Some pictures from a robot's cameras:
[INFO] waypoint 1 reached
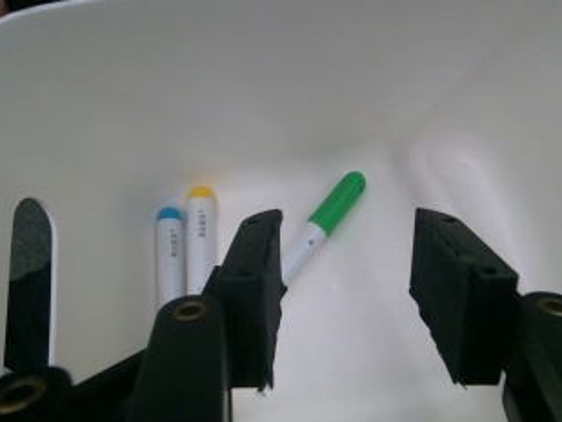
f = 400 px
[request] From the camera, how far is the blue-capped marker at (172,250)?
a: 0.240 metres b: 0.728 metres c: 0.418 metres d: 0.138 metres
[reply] a
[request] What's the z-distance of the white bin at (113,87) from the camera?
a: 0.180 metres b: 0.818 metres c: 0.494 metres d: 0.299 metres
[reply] a
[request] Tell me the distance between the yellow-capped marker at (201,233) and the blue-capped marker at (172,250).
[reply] 0.019 metres.
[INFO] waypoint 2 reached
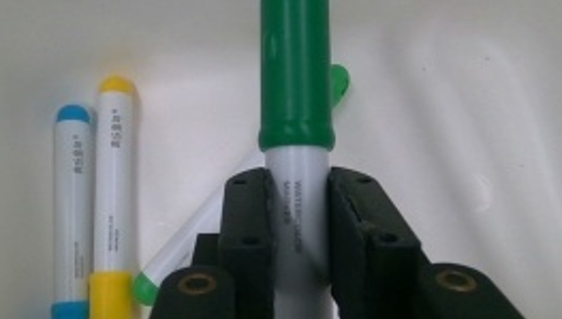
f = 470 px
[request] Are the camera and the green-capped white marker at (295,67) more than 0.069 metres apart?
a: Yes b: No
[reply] a
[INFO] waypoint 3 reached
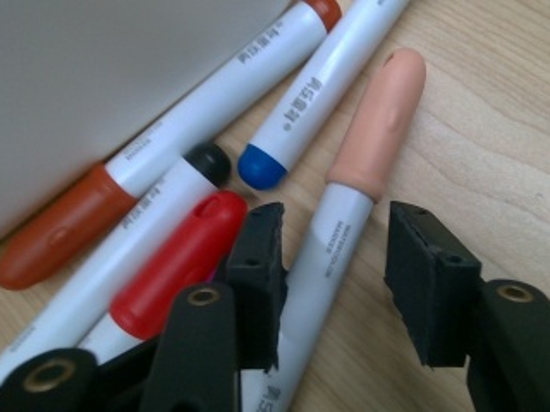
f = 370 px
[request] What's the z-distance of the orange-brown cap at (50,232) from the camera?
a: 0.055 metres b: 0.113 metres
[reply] b
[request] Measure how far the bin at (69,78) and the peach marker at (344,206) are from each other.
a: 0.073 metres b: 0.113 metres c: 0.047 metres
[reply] a
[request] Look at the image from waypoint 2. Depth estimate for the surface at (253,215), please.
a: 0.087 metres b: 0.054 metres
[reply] a
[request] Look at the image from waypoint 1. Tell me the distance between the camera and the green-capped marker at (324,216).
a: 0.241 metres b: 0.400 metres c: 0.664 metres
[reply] a
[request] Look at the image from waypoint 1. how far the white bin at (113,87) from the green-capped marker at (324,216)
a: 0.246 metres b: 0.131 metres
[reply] b
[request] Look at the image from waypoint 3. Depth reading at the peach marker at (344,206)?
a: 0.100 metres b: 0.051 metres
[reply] a
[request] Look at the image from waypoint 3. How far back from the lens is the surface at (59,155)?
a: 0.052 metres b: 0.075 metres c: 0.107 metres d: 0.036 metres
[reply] c
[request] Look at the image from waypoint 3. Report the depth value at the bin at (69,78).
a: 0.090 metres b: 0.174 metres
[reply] a
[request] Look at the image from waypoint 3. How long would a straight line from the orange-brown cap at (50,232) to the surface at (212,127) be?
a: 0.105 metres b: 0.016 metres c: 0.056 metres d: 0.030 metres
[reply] c
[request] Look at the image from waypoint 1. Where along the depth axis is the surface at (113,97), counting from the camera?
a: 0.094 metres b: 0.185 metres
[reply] b
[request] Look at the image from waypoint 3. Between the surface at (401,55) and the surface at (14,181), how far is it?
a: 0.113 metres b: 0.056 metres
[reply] a
